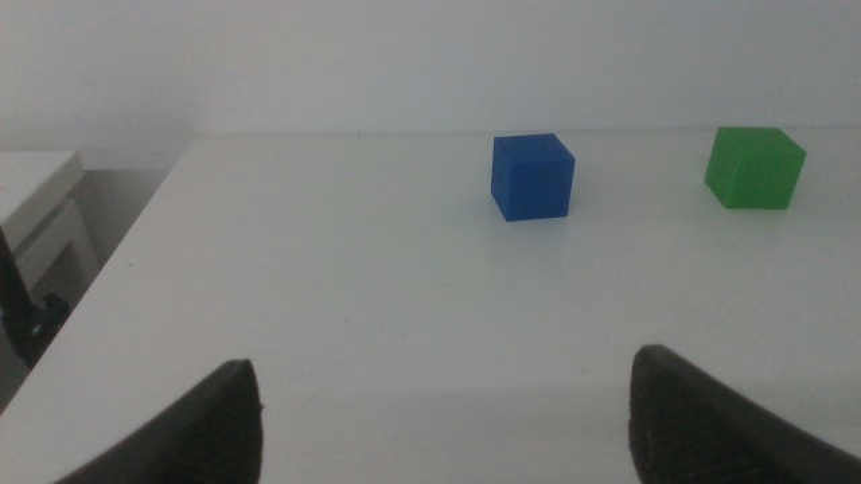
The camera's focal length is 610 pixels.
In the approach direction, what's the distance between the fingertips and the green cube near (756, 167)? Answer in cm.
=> Roughly 36.5 centimetres ahead of the tips.
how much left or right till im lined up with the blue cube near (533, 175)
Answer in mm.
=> For the blue cube near (533, 175): 75 millimetres right.
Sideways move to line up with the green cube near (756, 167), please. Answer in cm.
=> That's 25.0 centimetres right.
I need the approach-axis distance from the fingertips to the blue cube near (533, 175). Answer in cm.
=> It's 35.0 centimetres.
